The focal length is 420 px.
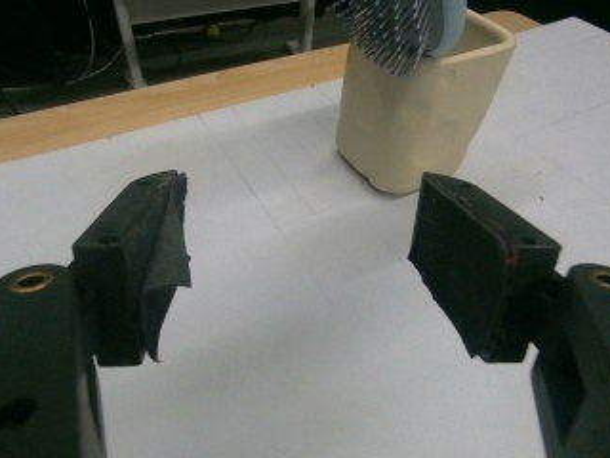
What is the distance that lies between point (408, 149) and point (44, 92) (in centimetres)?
169.9

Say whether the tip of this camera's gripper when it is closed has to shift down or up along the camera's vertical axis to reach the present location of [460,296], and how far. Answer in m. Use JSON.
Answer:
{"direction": "down", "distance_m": 0.020}

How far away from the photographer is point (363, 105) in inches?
11.04

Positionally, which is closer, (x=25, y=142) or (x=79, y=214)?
(x=79, y=214)

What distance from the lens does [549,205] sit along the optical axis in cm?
32.2

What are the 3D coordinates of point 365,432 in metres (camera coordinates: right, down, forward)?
(0.029, 0.098, 0.201)

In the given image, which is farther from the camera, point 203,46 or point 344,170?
point 203,46

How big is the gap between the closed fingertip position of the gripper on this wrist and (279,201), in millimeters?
195

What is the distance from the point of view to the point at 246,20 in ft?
6.569

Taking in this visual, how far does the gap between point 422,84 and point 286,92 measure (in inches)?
7.40

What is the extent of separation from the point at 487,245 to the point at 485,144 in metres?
0.317

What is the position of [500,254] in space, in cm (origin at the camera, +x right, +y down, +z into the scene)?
(3.8, 0.5, 8.2)

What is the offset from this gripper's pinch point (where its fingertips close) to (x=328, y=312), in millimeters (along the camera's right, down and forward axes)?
(16, 53, 136)

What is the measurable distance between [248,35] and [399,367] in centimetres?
204.2

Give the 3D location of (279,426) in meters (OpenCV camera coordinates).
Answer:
(-0.013, 0.095, 0.199)

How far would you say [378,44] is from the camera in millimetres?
226

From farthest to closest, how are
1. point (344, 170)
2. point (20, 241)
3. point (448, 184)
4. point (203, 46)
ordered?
point (203, 46)
point (344, 170)
point (20, 241)
point (448, 184)

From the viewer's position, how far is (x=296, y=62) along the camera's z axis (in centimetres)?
48.0

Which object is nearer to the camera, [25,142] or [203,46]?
[25,142]

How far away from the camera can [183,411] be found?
199 mm

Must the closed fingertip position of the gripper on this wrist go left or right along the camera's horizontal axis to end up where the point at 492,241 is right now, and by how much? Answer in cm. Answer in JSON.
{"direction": "right", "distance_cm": 3.9}

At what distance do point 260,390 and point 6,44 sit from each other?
1644 millimetres

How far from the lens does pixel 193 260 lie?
260mm

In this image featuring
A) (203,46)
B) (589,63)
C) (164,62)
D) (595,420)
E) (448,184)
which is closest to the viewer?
(595,420)

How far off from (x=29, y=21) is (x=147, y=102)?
1.233 meters

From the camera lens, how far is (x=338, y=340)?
23.2 cm

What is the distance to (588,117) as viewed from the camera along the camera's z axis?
41.2 centimetres
